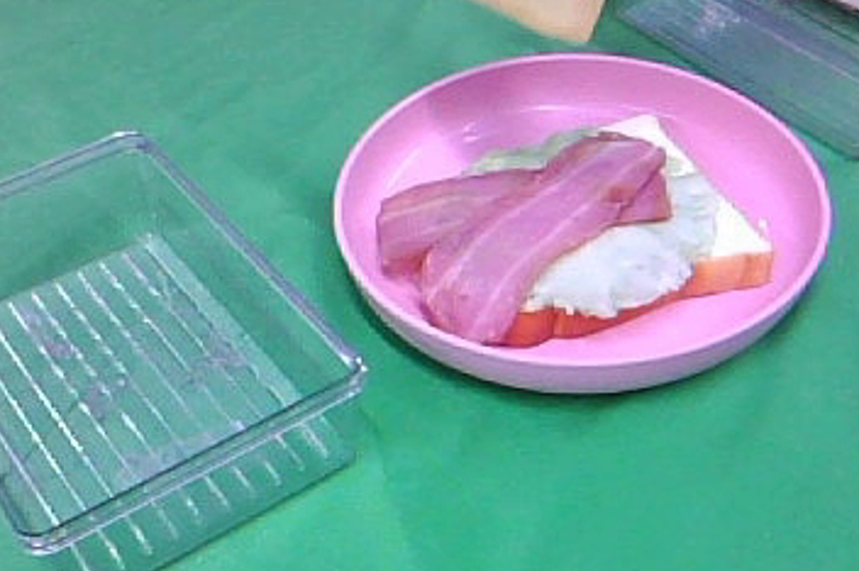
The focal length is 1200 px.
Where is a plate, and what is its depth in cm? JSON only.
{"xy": [516, 101], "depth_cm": 58.4}
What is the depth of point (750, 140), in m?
0.551
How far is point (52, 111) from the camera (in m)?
0.632
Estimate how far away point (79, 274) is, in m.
0.544
